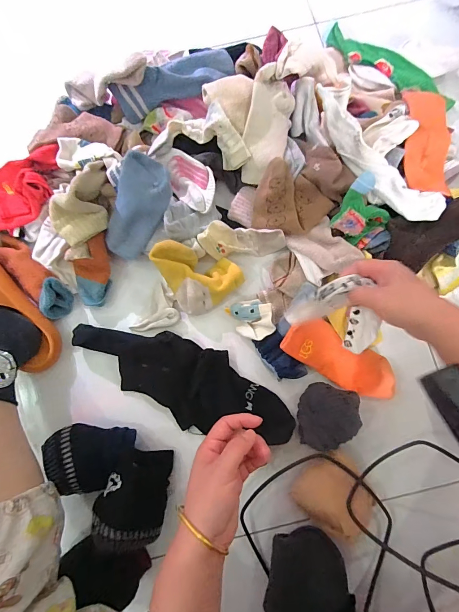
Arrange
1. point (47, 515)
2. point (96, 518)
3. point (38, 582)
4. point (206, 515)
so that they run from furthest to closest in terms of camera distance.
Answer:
point (96, 518) → point (47, 515) → point (38, 582) → point (206, 515)

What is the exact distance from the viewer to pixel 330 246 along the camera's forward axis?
0.482 m

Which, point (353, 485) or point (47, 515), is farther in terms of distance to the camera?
point (353, 485)

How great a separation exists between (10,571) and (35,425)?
0.682 ft

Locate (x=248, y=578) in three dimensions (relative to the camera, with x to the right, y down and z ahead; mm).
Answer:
(26, 368, 434)

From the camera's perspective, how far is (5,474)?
1.173 ft

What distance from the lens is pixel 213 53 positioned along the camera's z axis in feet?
1.663

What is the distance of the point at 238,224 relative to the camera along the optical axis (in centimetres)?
51.9

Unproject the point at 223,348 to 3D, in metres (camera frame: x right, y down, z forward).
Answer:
(-0.010, 0.064, 0.486)

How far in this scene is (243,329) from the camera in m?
0.488

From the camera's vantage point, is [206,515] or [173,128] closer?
[206,515]

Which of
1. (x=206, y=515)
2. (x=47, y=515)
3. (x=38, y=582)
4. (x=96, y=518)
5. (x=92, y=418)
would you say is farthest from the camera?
(x=92, y=418)

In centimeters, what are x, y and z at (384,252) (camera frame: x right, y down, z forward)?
(22.4, -7.7, 46.5)

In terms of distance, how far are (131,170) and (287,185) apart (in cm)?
21.7

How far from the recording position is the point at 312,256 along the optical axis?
47.4 cm

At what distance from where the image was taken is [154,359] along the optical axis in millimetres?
476

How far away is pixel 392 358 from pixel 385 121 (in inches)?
13.31

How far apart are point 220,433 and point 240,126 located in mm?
413

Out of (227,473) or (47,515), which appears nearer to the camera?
(227,473)

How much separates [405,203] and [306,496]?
421 mm

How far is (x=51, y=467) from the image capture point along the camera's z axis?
0.421 metres

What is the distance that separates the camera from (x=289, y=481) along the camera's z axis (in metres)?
0.448

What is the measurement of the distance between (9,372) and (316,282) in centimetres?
43.9
